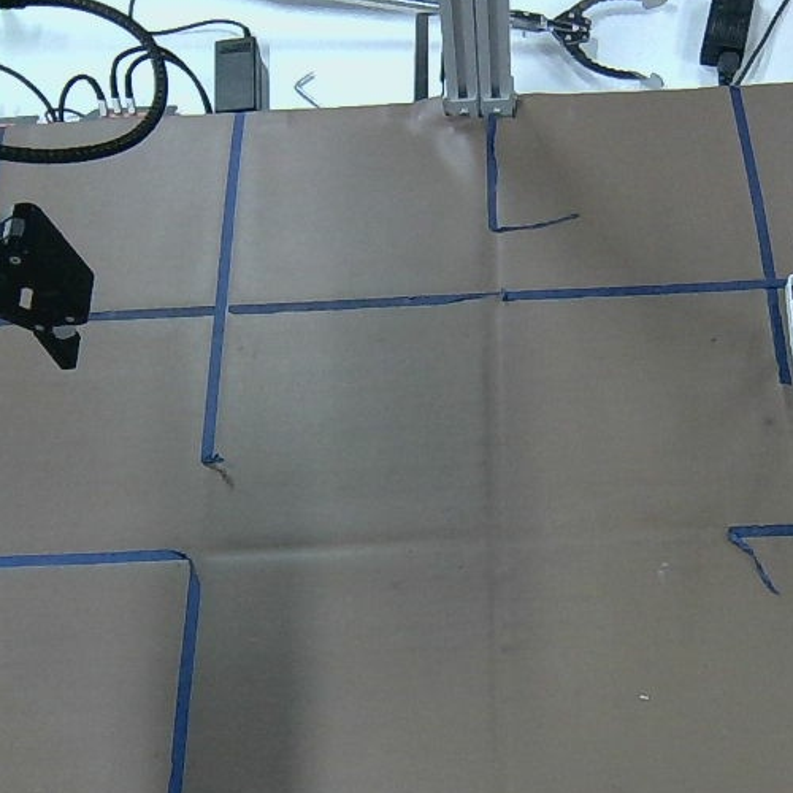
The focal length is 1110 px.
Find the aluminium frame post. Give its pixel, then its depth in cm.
(476, 78), 102.9 cm
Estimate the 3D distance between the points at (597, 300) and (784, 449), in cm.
21.4
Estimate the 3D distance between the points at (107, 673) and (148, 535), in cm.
11.8
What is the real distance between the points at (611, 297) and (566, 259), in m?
0.055
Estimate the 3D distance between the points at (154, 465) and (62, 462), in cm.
7.9
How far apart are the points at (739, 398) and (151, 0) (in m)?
0.863
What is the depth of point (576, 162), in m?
1.042
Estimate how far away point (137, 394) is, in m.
0.963
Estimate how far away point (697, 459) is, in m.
0.903
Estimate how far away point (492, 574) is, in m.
0.874
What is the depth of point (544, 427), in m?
0.925
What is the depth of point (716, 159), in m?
1.034
